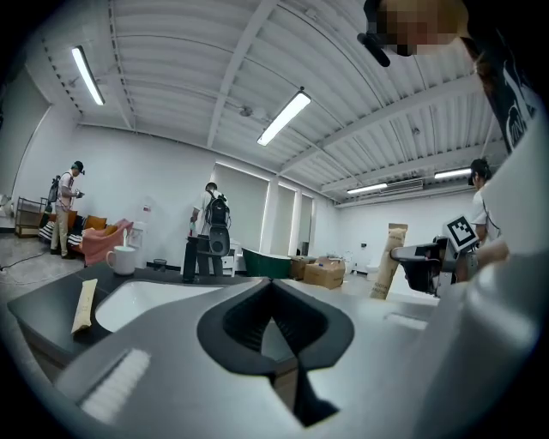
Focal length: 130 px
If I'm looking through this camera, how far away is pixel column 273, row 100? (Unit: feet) 5.1 feet
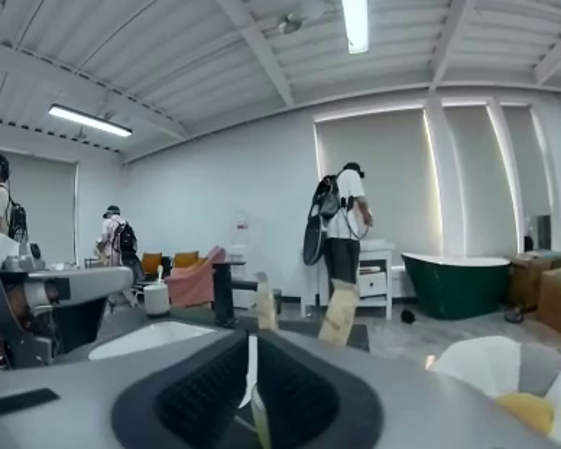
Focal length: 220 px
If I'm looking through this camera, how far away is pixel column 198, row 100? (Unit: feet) 8.8 feet
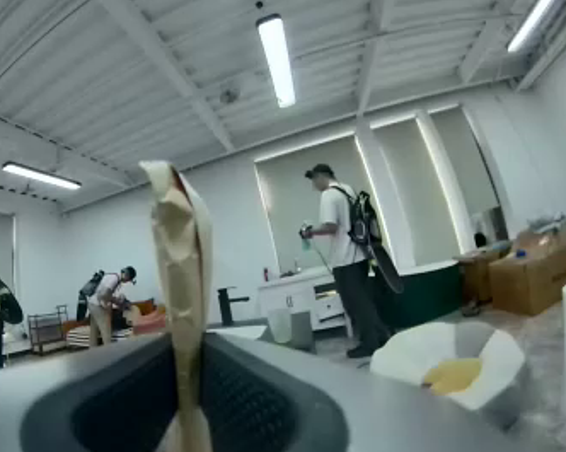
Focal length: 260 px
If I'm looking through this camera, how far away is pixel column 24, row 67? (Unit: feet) 3.8 feet
